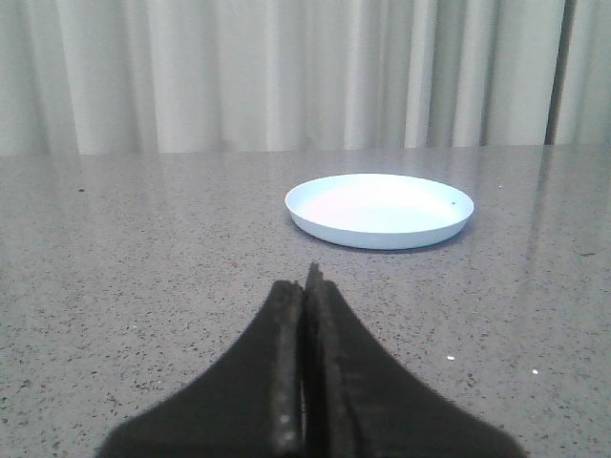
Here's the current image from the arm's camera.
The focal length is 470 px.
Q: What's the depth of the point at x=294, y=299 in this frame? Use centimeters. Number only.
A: 10.8
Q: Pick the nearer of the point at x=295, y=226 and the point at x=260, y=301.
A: point at x=260, y=301
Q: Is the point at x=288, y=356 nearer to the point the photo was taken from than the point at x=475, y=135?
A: yes
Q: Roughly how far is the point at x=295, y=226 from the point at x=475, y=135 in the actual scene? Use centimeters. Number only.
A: 48.8
